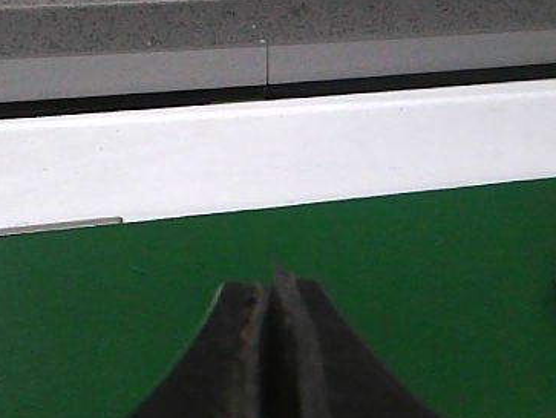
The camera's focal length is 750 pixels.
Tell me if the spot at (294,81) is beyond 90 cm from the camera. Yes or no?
no
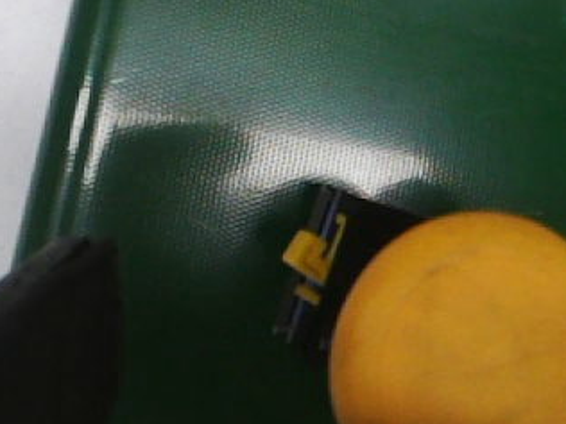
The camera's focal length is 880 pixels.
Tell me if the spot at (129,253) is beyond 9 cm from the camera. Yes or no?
yes
